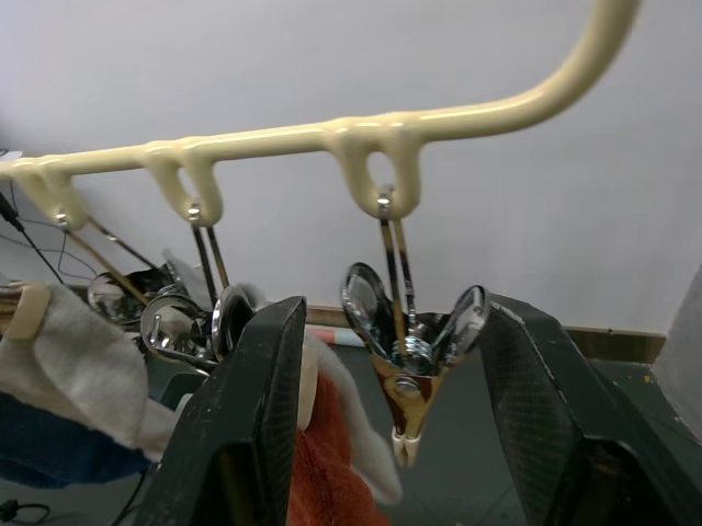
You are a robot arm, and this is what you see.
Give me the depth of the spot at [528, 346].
approximately 7.5 centimetres

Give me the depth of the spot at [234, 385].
approximately 6.7 centimetres

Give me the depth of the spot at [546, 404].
approximately 6.8 centimetres

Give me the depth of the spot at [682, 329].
approximately 80.6 centimetres

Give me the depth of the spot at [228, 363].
approximately 7.3 centimetres

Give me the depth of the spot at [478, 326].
approximately 9.3 centimetres

